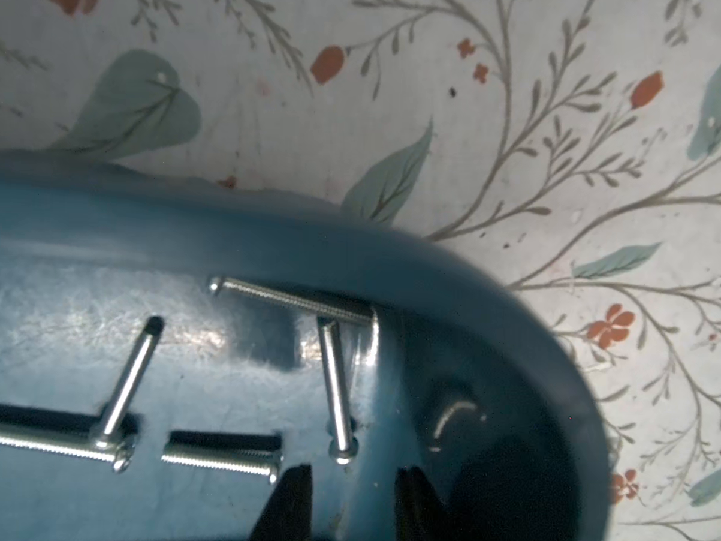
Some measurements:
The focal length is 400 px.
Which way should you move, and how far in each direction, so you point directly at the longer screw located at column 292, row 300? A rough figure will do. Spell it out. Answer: Two centimetres left, three centimetres up
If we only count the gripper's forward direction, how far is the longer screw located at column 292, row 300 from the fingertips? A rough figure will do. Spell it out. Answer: Three centimetres
